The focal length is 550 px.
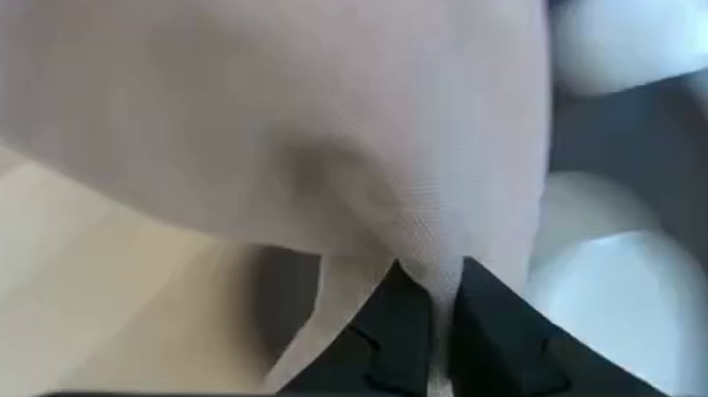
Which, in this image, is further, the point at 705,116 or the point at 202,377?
the point at 705,116

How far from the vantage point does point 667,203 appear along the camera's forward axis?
1.547 feet

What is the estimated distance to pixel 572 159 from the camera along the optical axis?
423 mm

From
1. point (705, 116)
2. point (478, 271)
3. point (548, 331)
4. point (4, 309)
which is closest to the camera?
point (548, 331)

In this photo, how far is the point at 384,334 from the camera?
72mm

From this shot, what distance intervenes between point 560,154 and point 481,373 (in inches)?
14.93

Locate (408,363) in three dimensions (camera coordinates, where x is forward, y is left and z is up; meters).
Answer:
(0.064, -0.006, -0.019)

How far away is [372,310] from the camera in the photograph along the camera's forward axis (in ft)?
0.26

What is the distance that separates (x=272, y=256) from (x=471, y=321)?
10.17 inches

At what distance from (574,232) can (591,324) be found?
65 mm

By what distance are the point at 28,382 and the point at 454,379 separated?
0.26m

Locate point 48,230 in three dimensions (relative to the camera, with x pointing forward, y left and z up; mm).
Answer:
(279, 153, -16)

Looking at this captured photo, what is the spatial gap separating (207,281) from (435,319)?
0.801ft

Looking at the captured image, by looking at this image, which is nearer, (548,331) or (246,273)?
(548,331)

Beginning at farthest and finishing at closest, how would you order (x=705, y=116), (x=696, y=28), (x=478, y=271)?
(x=705, y=116)
(x=696, y=28)
(x=478, y=271)

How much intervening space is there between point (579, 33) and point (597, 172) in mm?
110

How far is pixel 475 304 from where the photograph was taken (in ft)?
0.27

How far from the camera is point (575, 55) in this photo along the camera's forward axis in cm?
42.7

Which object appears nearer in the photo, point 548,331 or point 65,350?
point 548,331

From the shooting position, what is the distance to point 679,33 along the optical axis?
0.37 m

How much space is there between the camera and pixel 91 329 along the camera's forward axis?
28.4 centimetres

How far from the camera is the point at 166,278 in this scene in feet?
0.99

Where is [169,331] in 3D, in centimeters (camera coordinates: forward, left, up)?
(30.0, 9.9, -7.1)
